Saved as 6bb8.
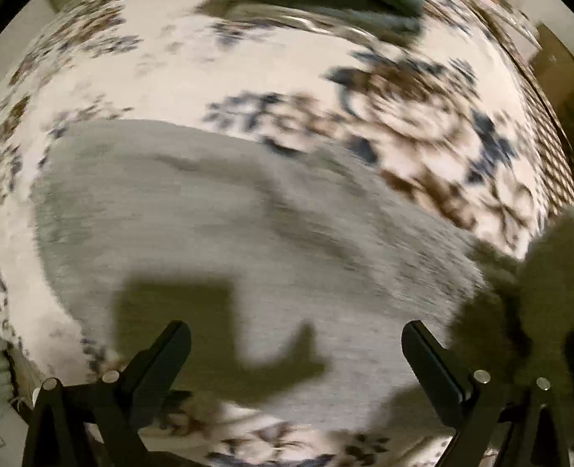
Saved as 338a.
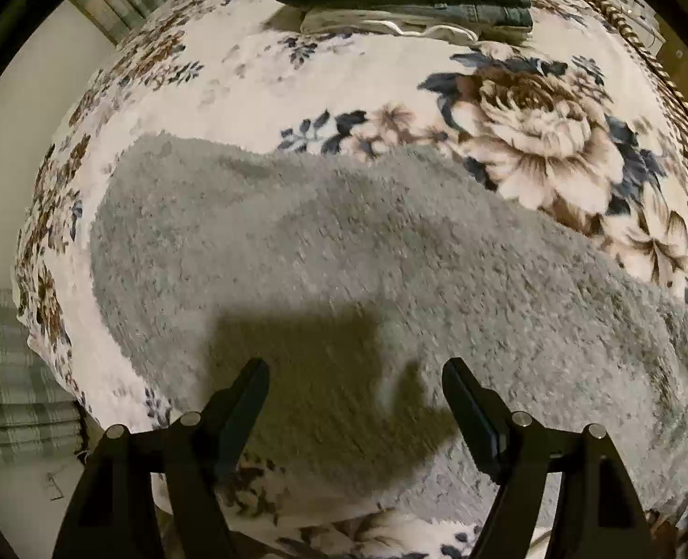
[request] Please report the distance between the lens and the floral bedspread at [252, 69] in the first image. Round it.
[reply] About 28 cm.
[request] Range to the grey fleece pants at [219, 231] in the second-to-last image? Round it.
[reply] About 23 cm.
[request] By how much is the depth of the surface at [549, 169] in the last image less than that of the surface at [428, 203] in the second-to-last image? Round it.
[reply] 5 cm.
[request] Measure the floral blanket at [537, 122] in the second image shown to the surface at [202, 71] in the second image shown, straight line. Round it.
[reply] About 50 cm.
